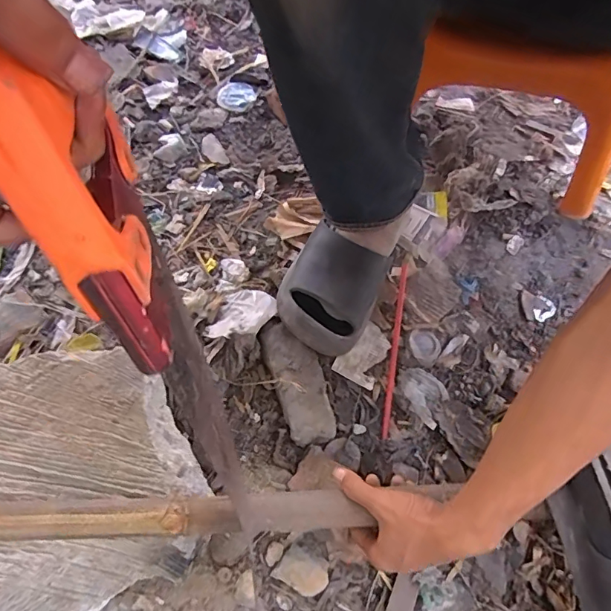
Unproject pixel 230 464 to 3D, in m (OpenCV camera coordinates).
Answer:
(-0.090, 0.191, 0.554)

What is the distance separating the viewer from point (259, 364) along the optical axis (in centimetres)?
59.0

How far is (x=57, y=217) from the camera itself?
0.583 ft

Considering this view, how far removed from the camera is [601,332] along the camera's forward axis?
12.75 inches

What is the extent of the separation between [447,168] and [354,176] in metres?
0.305

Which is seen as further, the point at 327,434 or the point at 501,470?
the point at 327,434

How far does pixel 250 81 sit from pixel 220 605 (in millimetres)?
782

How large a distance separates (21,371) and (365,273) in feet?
1.381

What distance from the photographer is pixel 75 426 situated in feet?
1.687

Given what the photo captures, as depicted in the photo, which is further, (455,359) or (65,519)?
(455,359)

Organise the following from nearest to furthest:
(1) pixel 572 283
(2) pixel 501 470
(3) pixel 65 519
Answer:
(2) pixel 501 470, (3) pixel 65 519, (1) pixel 572 283

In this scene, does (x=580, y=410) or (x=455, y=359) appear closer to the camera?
(x=580, y=410)

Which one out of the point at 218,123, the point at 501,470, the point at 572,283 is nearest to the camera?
the point at 501,470

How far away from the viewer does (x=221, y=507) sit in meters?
0.456

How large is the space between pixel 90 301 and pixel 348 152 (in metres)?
0.247

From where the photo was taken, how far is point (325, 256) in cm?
59.4

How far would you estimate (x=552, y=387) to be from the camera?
341 millimetres

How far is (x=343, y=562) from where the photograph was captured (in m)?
0.511

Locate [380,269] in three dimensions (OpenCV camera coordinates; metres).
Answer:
(0.094, -0.045, 0.578)

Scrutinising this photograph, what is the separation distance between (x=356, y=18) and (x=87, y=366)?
0.446m

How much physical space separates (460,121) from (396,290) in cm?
31.9

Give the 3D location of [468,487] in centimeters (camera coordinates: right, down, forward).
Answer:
(13.9, 15.6, 39.5)

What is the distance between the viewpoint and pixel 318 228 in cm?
62.2
